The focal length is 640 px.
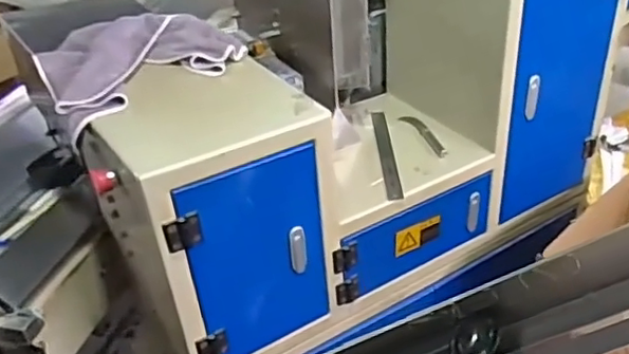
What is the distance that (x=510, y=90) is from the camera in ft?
3.799

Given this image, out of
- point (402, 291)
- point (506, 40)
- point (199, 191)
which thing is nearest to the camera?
point (199, 191)

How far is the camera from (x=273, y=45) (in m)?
1.334

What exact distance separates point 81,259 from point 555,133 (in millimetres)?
946

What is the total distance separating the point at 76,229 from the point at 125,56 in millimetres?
396

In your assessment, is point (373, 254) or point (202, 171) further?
point (373, 254)

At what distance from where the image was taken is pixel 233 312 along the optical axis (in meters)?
1.034

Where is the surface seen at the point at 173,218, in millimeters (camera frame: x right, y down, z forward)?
(-183, 58, 893)

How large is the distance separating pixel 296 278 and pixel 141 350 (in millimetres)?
813

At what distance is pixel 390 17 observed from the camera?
4.565 ft

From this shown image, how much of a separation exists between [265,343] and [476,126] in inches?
22.60

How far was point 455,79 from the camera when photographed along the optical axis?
1265 mm

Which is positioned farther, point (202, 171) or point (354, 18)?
point (354, 18)

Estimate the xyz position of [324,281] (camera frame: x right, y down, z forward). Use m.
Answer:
(0.021, 0.183, 1.109)

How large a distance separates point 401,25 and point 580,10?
37.6 centimetres

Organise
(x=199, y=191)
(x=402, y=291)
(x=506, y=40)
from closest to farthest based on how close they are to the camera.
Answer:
(x=199, y=191) < (x=506, y=40) < (x=402, y=291)

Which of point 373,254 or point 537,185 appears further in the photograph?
point 537,185

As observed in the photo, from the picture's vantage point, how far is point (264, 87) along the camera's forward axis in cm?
104.7

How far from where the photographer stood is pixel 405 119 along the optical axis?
1.353 m

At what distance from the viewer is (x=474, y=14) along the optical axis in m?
1.157

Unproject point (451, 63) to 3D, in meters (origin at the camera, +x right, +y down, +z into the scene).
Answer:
(0.279, -0.225, 1.263)

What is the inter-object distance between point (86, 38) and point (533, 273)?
3.194ft

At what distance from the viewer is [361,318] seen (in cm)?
119.7
